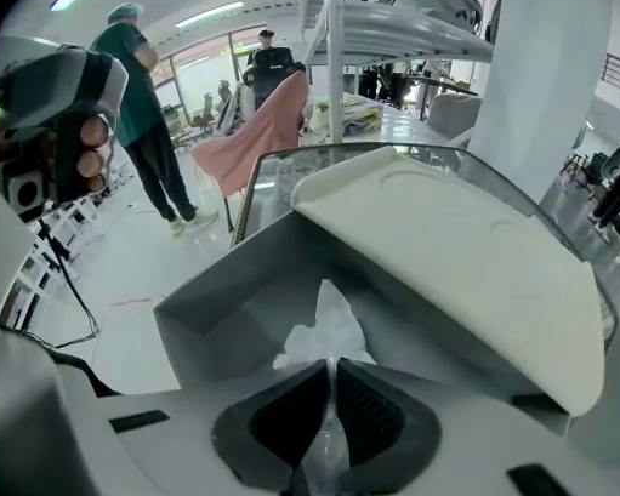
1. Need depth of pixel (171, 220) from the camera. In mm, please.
1215 mm
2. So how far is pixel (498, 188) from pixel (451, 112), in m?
0.64 m
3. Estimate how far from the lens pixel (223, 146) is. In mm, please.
899 mm
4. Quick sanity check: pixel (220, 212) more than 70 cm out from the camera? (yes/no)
Yes
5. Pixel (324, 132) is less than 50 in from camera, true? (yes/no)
Yes
